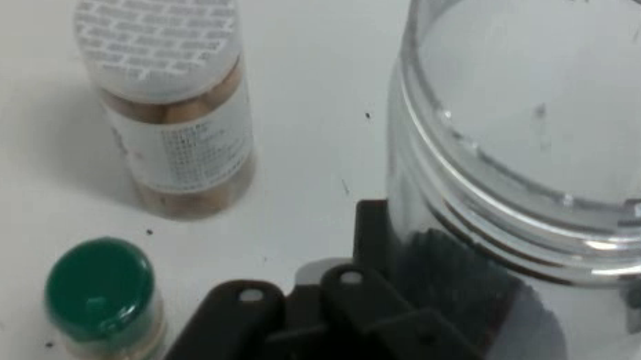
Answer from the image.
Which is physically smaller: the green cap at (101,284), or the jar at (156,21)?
the green cap
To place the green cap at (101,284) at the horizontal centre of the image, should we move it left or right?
right
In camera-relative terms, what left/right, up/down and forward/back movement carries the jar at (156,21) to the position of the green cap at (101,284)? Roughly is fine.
left 0.01 meters, down 0.10 meters and back 0.04 meters
